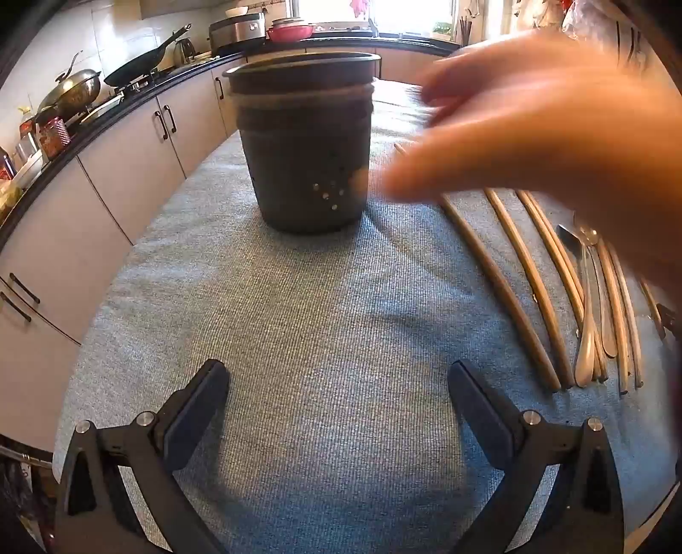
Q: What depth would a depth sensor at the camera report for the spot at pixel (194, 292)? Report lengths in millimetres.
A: about 131 mm
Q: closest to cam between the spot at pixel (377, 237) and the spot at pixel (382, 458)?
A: the spot at pixel (382, 458)
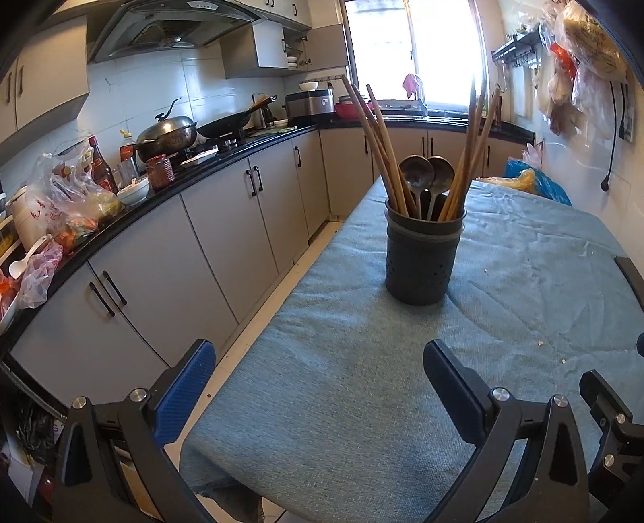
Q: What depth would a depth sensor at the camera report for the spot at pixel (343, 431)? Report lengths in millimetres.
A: about 161 mm
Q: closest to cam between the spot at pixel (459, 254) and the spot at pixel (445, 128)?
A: the spot at pixel (459, 254)
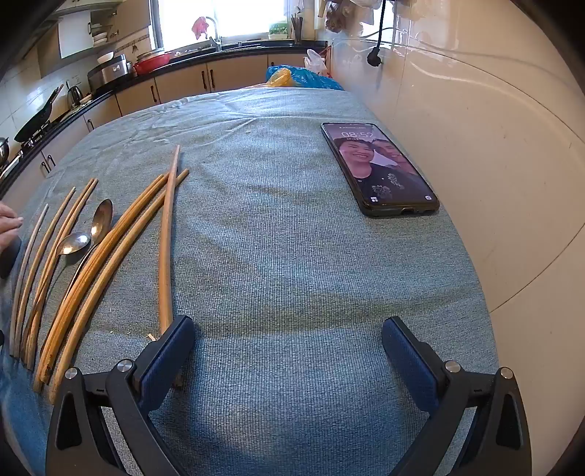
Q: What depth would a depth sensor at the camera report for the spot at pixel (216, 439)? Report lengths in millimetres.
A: about 74 mm
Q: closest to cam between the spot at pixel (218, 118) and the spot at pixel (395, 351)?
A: the spot at pixel (395, 351)
